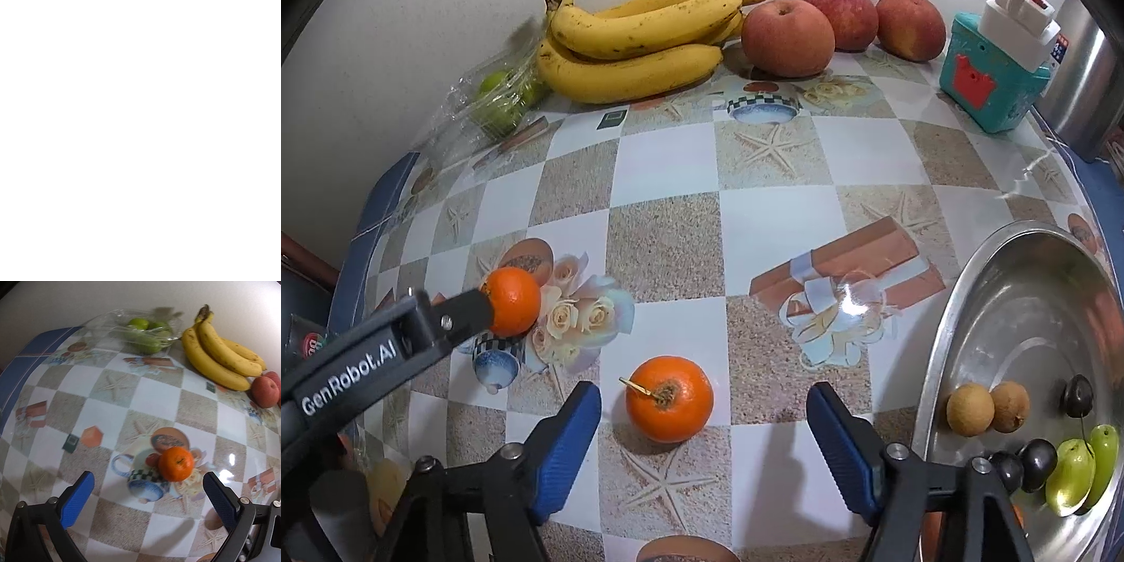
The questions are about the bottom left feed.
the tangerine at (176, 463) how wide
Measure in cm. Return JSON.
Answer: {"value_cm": 4.0}
